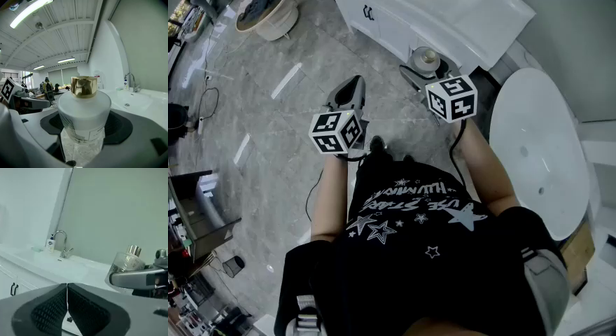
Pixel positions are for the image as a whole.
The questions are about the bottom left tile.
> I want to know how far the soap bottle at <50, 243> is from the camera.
94.7 cm from the camera.
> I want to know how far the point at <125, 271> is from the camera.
19.2 cm from the camera.
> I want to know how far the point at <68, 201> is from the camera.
112.5 cm from the camera.
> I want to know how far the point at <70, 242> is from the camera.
115.5 cm from the camera.
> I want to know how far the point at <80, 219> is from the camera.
111.9 cm from the camera.
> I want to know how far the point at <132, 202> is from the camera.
101.9 cm from the camera.
